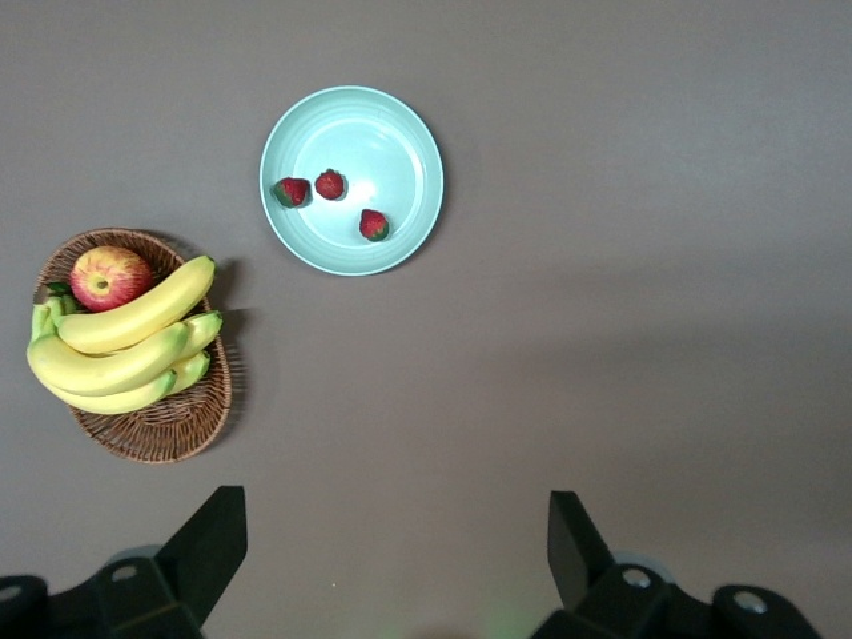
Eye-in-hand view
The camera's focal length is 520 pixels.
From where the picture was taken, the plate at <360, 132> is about 22 inches away.
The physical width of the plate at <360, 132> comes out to 8 inches.
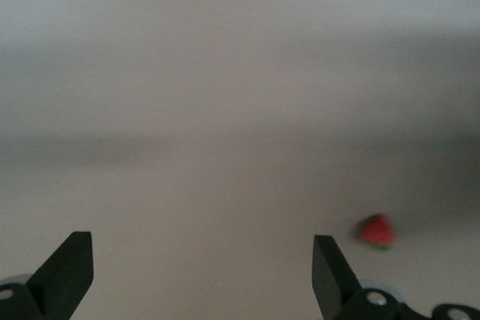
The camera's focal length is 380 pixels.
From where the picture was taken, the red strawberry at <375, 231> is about 16 inches away.
